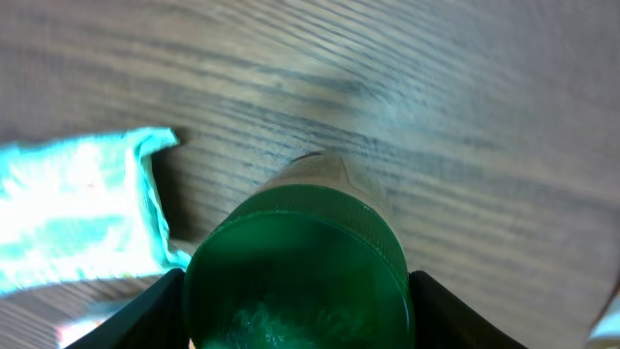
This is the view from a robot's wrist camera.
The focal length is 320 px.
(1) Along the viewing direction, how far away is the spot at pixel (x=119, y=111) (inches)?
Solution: around 6.7 in
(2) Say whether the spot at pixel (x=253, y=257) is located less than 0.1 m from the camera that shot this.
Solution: yes
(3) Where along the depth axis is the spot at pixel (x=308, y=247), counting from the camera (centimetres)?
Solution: around 6.8 cm
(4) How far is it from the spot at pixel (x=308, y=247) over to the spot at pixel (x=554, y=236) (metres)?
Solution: around 0.162 m
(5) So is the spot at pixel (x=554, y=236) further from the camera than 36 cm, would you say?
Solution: no
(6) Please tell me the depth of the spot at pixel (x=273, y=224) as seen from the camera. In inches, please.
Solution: around 2.7 in
